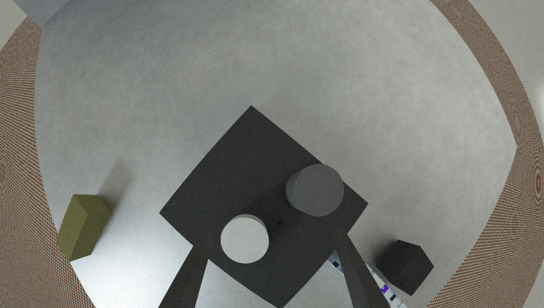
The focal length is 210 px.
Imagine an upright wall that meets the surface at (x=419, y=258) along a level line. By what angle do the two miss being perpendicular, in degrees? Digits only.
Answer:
0
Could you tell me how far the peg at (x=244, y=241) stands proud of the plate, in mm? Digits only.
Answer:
26
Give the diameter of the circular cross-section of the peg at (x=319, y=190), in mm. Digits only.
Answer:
40
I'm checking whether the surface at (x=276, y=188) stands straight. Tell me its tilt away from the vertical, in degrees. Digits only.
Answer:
90
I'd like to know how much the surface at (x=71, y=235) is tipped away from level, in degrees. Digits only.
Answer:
0
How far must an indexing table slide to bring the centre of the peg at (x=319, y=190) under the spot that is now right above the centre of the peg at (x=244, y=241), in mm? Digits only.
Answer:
72
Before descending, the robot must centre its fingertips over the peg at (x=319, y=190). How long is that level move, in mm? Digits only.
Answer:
45
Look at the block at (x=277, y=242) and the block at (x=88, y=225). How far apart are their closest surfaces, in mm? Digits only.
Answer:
86
